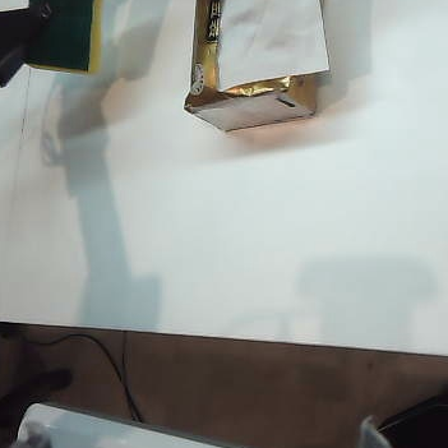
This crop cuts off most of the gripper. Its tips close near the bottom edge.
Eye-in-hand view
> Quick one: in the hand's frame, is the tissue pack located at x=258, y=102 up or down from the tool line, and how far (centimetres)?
down: 8.1
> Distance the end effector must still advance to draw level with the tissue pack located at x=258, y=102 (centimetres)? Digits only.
35.9
